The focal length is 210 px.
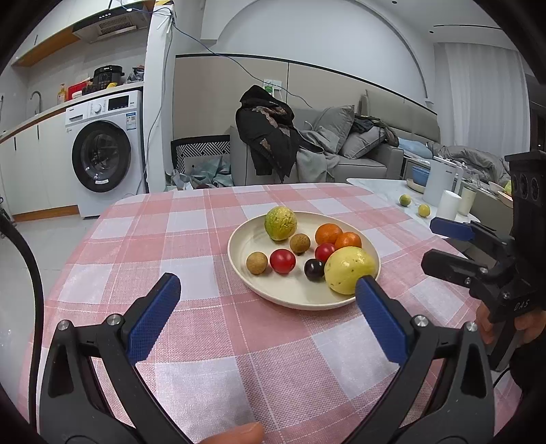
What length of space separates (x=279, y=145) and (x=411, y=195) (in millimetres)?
877

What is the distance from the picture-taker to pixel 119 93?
1.060m

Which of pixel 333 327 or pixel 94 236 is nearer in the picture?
pixel 333 327

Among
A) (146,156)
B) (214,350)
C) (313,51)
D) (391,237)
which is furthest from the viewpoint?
(313,51)

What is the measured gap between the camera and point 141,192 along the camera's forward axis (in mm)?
1480

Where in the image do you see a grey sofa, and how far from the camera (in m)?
[358, 164], 1.676 m

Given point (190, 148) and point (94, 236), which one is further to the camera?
point (190, 148)

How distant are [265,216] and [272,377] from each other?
10.05 inches

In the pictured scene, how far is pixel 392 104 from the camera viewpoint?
2287mm

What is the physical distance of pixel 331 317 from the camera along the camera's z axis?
224mm

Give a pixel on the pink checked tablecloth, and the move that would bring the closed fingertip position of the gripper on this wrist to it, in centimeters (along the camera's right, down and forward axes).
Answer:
[205,219], offset (-13.0, -2.7, 29.7)

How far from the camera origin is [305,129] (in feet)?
7.089

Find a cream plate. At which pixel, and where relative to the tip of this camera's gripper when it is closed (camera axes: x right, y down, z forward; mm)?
(239, 246), offset (-44, 14, 195)

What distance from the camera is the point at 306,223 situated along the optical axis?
0.404 metres

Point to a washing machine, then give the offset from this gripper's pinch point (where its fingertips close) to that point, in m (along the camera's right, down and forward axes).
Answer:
[106, 154], offset (-1.308, -0.533, 1.147)

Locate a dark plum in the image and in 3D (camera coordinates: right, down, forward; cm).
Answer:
(314,269), at (6.4, 7.2, 27.2)

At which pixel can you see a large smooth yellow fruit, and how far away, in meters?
(348, 270), 0.225 meters

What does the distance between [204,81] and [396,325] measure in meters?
2.321

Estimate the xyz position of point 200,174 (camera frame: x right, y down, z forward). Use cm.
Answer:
(-68.2, -41.7, 204.0)

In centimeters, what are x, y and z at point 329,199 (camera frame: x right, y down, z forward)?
(17.1, -4.3, 56.4)

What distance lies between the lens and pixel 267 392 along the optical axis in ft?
0.461

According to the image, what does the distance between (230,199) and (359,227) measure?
0.320 meters

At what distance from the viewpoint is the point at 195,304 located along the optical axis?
231 mm
